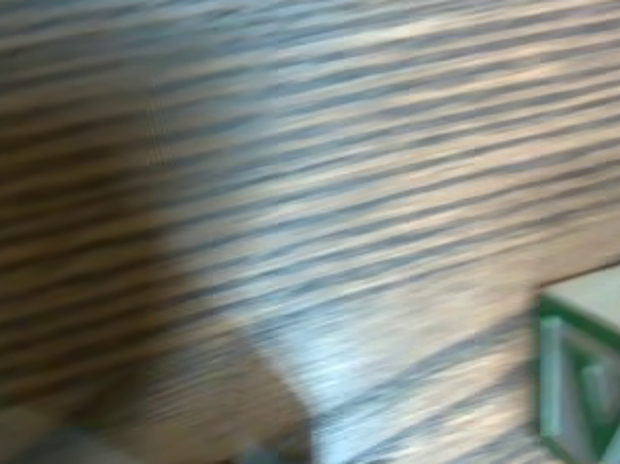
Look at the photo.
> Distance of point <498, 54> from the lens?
The camera is 3.7in from point <498, 54>.
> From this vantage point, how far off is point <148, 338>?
3.4in from the camera.
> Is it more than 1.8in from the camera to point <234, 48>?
yes
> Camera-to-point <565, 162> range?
Maybe 4.0in.
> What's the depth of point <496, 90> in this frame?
I'd estimate 3.7in.
